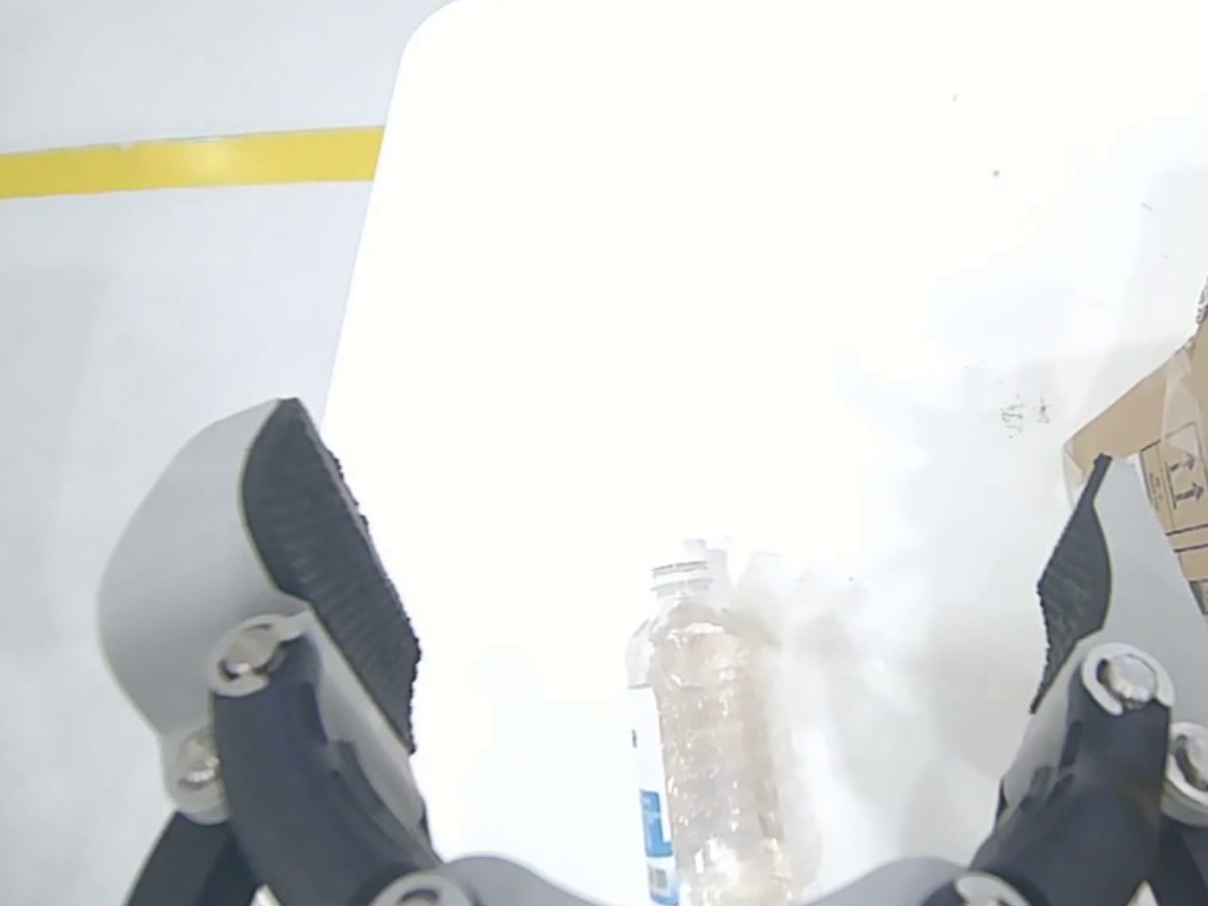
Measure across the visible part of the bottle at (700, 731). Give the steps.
Physical span ≈ 5.5 cm
Edge pixels: (661, 737), (771, 723)
Span in pixels = √((771 − 661)² + (737 − 723)²) = 111 px
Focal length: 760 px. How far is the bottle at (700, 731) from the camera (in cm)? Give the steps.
Depth = focal length × physical span / span in pixels = 760 × 5.5 / 111 = 37.7 cm
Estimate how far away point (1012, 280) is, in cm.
40.8
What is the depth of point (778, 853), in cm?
35.7
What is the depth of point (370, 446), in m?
0.449
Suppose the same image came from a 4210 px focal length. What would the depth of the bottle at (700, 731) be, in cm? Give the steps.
Depth = focal length × physical span / span in pixels = 4210 × 5.5 / 111 = 208.6 cm
